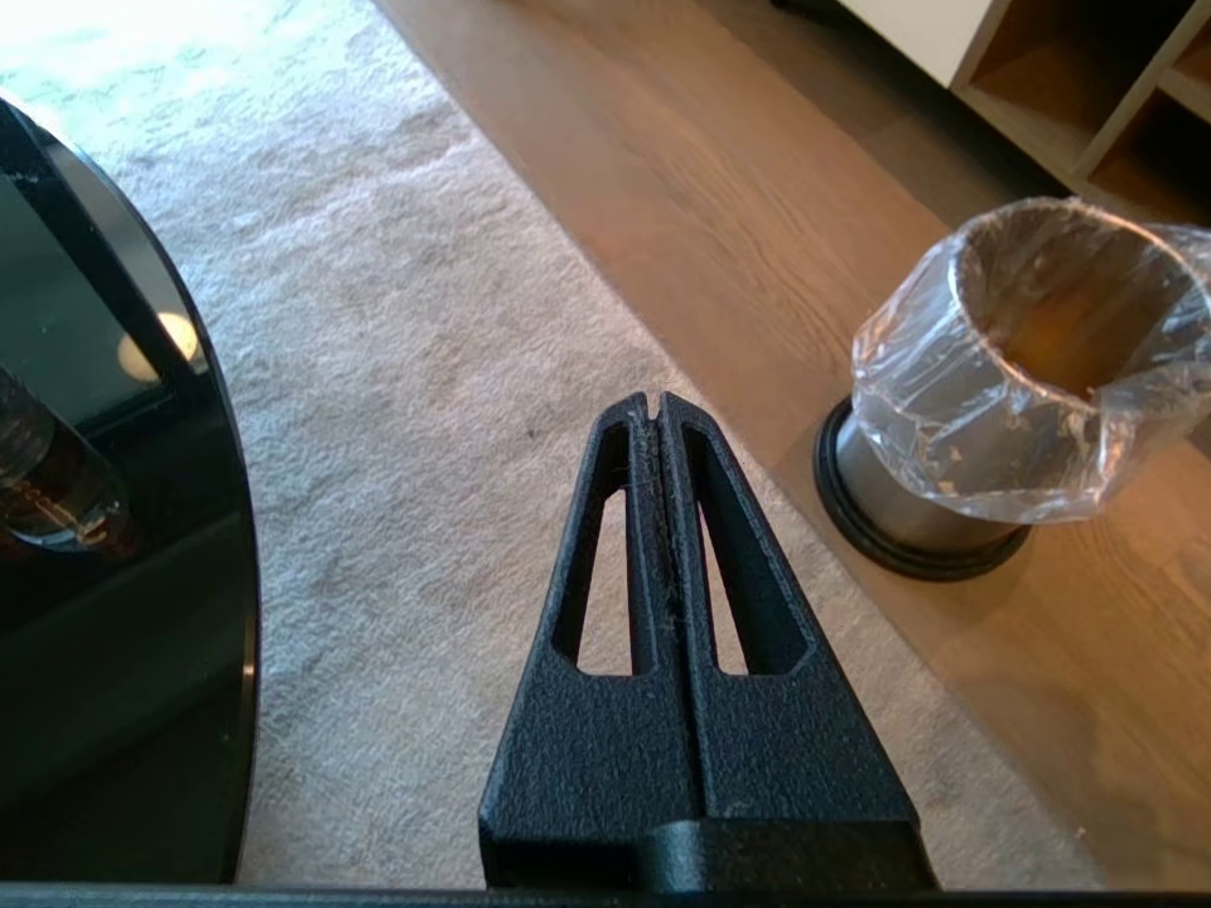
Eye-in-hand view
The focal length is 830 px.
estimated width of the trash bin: 22.2 cm
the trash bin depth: 70.8 cm
